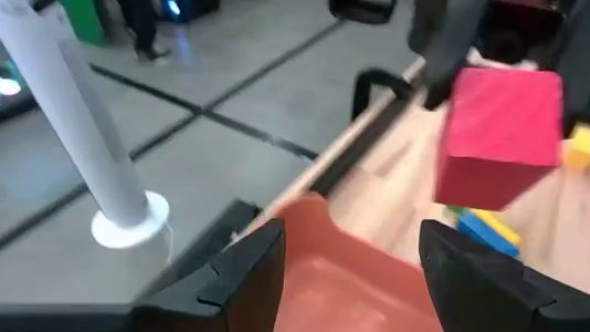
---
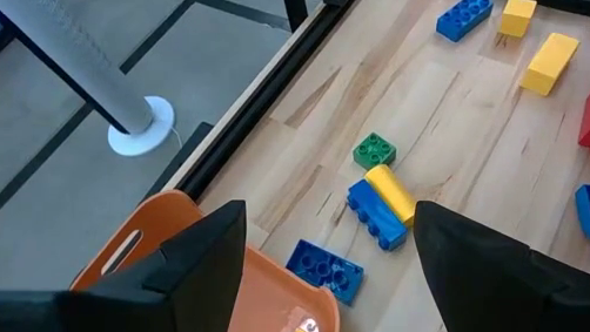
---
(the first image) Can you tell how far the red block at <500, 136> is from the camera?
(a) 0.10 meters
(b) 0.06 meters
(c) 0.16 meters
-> a
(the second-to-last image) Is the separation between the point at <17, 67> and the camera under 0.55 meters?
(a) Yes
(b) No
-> b
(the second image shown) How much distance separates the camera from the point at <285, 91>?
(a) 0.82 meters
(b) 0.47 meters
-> b
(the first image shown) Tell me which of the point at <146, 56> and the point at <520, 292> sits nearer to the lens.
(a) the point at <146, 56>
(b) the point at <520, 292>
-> b
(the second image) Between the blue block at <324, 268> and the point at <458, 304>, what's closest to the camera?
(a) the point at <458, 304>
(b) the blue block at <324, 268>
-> a
